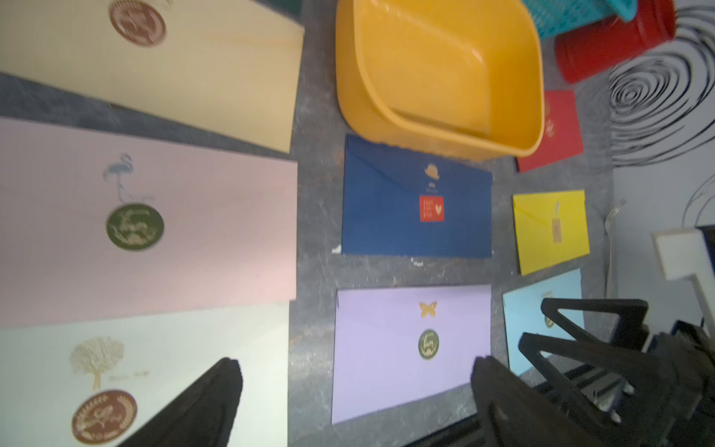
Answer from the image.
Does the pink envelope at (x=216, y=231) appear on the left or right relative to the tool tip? left
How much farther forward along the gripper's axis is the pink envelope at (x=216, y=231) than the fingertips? approx. 4.0 inches
